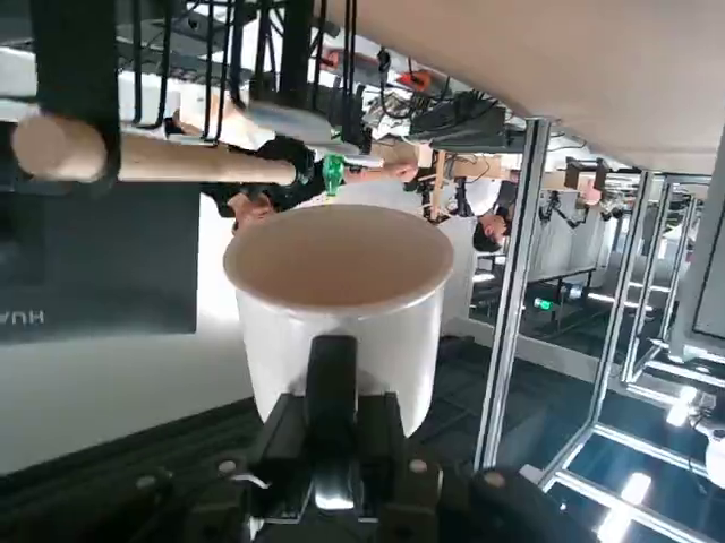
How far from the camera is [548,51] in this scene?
514 millimetres

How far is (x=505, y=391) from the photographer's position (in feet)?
3.636

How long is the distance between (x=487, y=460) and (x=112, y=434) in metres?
3.737

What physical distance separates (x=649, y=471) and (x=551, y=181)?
3.525 m

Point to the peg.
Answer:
(147, 155)

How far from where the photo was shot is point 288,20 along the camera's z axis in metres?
0.301

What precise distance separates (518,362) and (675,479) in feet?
8.856

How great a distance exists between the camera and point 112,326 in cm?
71.2

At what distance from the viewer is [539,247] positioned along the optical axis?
7292mm

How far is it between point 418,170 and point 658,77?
1.201m

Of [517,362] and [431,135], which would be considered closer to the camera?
[431,135]

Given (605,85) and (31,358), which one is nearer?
(605,85)

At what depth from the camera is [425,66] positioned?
25.04 inches

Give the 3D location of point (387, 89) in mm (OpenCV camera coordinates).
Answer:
(42, -355, 830)

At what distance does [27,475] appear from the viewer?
3307 millimetres

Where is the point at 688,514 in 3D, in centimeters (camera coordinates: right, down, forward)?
(288.4, 213.6, 389.9)

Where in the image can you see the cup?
[341, 296]

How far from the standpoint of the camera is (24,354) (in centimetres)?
310.5

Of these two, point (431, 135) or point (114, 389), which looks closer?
point (431, 135)
